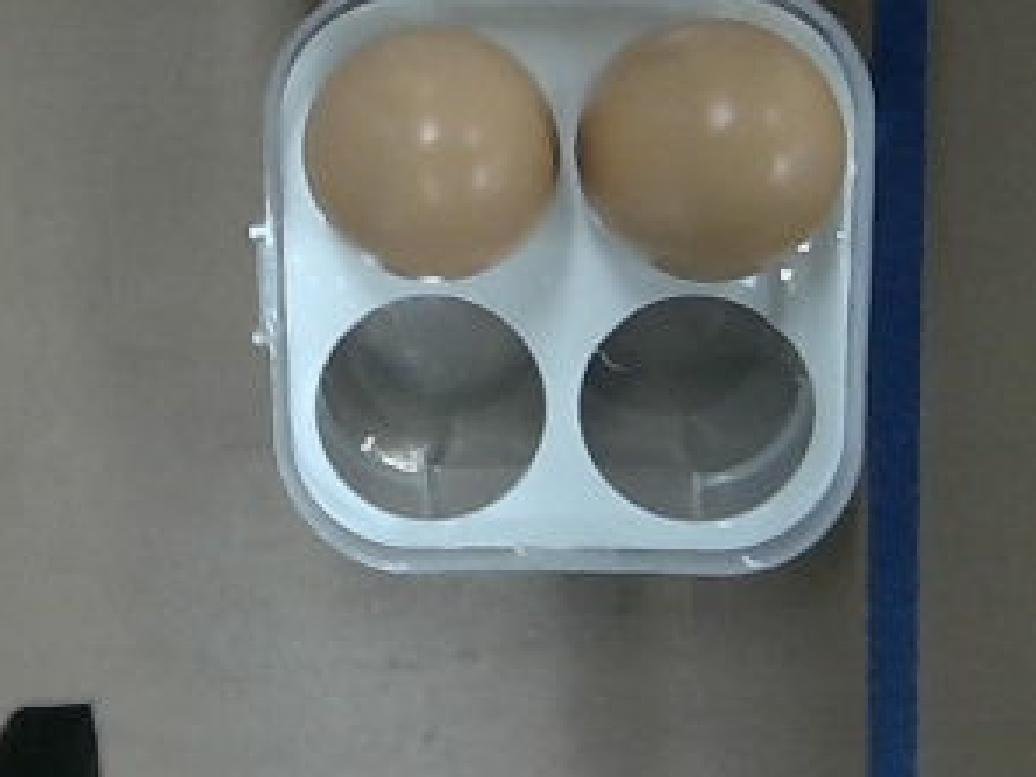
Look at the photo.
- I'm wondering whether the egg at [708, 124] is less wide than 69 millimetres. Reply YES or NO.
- YES
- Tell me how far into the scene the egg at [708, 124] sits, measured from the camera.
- 244 millimetres
